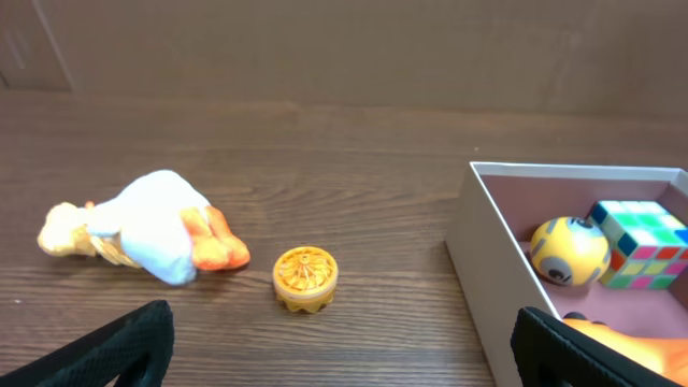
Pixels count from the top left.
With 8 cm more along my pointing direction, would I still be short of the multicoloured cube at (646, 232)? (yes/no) Yes.
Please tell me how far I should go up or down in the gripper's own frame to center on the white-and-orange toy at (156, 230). For the arm to point straight at the white-and-orange toy at (156, 230), its up/down shift in the gripper frame is 6.3 cm down.
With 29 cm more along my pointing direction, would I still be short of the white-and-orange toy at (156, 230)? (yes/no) No.
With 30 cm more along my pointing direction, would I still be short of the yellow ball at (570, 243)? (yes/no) No.
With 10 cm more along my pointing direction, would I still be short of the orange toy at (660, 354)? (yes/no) No.
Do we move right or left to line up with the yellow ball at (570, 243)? To reach the yellow ball at (570, 243), the hand has to go right.
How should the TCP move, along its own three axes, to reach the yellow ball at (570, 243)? Measured from the fingertips in the gripper's frame, the yellow ball at (570, 243) lies 18.0 cm right, 8.5 cm down and 16.2 cm forward.
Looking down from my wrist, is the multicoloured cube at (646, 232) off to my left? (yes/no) No.
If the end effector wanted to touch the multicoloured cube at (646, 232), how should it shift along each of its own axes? Using the gripper's own axes, the move from the fingertips to the multicoloured cube at (646, 232) is 24.8 cm right, 8.0 cm down and 17.1 cm forward.
